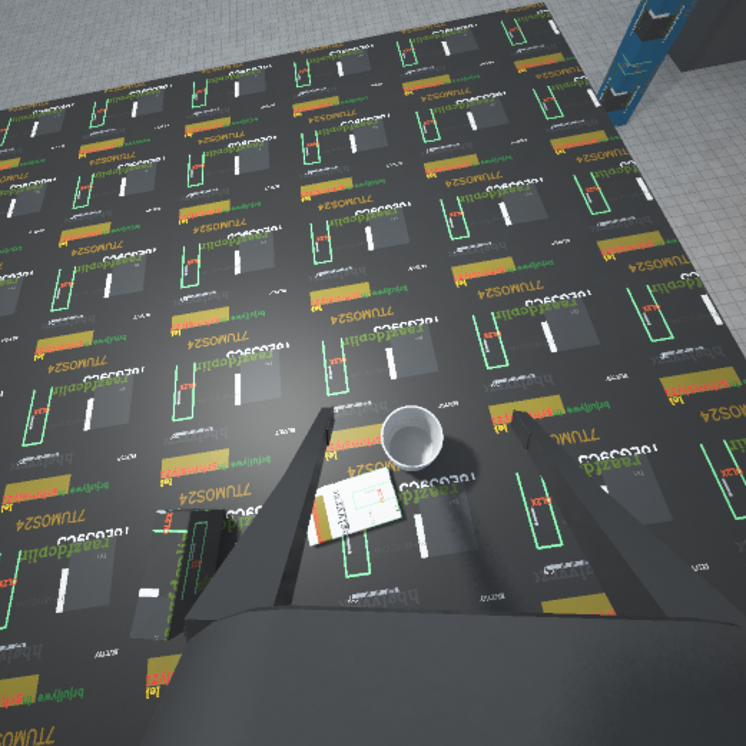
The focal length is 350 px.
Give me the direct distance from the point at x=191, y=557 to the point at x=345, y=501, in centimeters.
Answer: 12.0 cm
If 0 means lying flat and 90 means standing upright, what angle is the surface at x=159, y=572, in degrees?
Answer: 0°
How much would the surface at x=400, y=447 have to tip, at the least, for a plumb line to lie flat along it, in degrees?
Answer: 90°
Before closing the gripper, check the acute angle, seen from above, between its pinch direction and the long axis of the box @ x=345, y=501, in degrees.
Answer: 18°
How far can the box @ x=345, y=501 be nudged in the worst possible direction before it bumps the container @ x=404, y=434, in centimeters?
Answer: 0.6 cm
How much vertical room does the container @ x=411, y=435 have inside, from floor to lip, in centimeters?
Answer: 6.3 cm
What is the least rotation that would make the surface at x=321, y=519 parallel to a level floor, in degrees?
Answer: 0°
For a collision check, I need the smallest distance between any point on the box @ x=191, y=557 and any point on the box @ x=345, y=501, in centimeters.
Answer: 6.9 cm
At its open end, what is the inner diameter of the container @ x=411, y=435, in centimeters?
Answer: 4.1 cm
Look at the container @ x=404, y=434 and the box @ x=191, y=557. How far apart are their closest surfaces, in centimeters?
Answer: 15.0 cm
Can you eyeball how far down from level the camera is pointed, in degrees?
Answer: 70°
